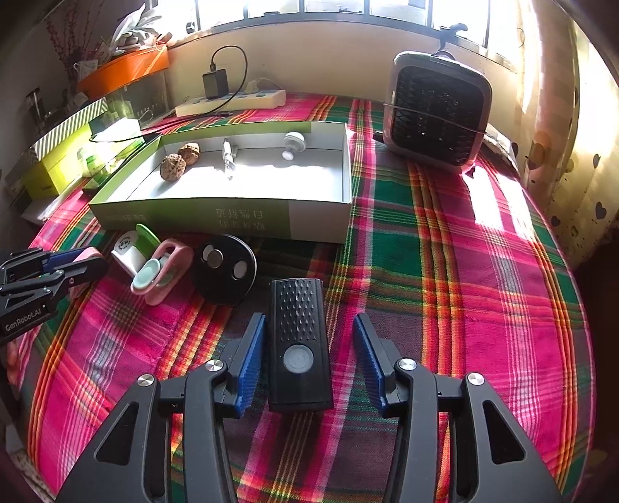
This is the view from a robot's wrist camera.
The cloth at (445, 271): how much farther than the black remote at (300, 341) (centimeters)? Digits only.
4.8
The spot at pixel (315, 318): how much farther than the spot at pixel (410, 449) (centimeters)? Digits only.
6.8
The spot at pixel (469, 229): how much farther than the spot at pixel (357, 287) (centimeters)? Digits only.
3.6
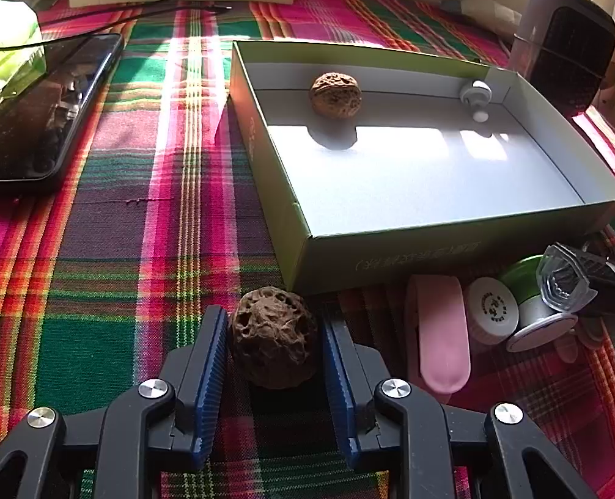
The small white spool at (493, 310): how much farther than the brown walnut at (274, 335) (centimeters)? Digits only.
3.0
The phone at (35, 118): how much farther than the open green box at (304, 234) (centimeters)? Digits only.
4.9
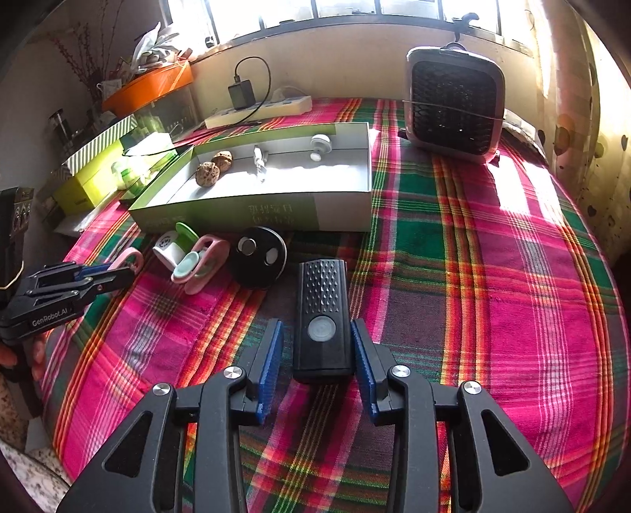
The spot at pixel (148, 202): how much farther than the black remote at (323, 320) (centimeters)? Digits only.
11.7
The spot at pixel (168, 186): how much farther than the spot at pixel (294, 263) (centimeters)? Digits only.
9.1
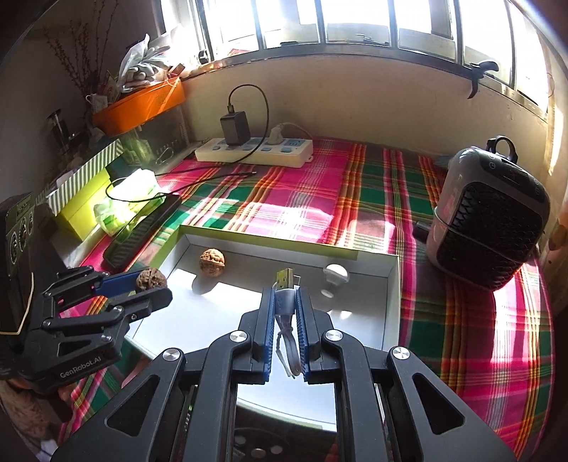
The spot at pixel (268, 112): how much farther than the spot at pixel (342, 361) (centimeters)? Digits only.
37.8
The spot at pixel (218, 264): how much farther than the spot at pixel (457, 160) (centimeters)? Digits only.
8.4
